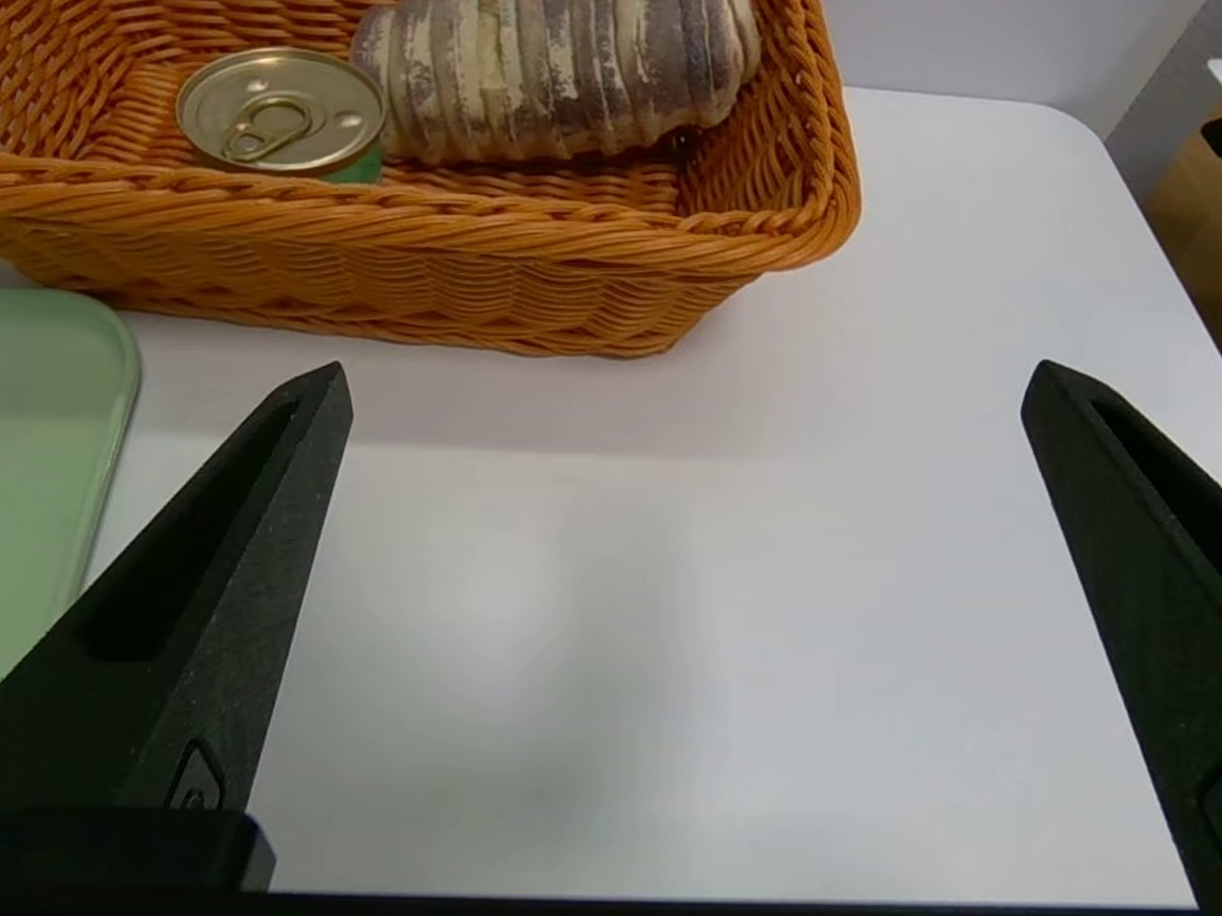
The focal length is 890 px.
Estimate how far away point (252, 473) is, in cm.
9.9
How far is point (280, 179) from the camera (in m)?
0.226
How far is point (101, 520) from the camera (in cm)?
26.6
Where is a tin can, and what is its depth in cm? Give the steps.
Location: (279, 111)
Edge pixels: (177, 99), (383, 122)
Span in pixels = sqrt((383 - 177)^2 + (122 - 99)^2) = 207 px
Physical span: about 6.8 cm
Distance = focal length * physical span / span in pixels = 890 * 6.8 / 207 = 29.2 cm
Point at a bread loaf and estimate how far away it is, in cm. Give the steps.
Location: (558, 55)
Edge pixels: (381, 100), (758, 21)
Span in pixels = sqrt((758 - 381)^2 + (100 - 21)^2) = 385 px
Physical span: about 13.7 cm
Distance = focal length * physical span / span in pixels = 890 * 13.7 / 385 = 31.7 cm
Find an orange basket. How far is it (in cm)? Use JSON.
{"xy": [342, 272], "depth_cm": 27.1}
